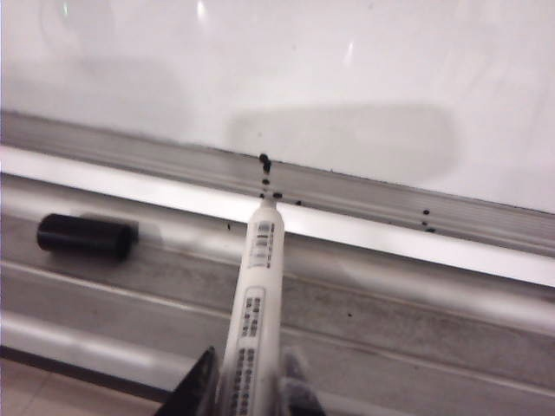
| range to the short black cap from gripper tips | 9 centimetres |
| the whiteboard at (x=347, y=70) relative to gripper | 3 centimetres to the right, 5 centimetres up and 7 centimetres forward |
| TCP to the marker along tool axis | 3 centimetres |
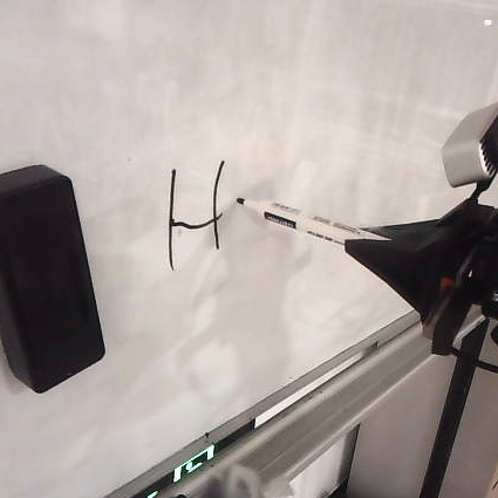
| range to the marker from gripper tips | 33 centimetres |
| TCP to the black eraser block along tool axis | 18 centimetres |
